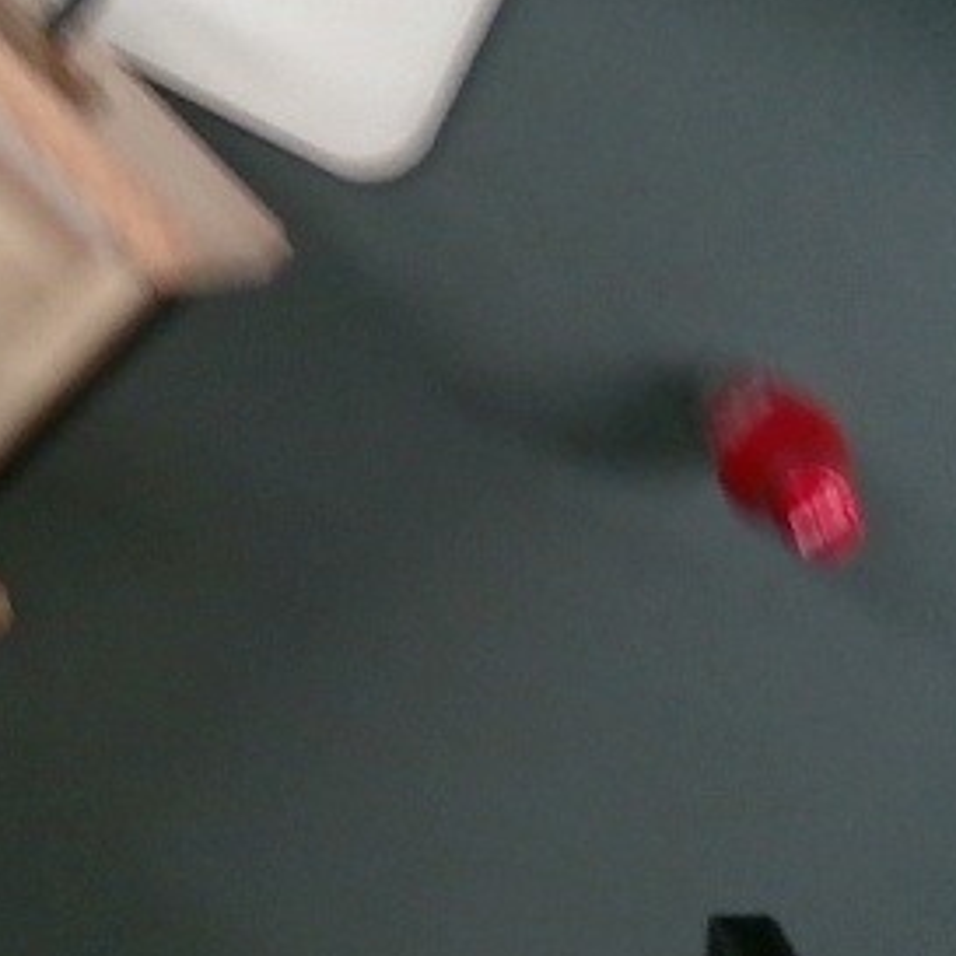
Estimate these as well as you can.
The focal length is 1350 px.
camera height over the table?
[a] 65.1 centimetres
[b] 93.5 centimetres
[a] 65.1 centimetres
